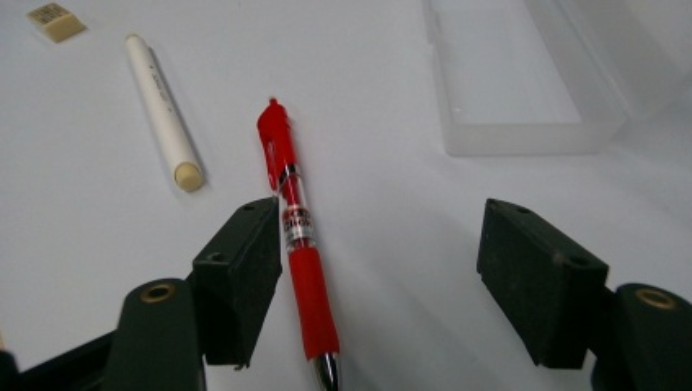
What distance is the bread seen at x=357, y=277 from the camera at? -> I don't see any bread in this image.
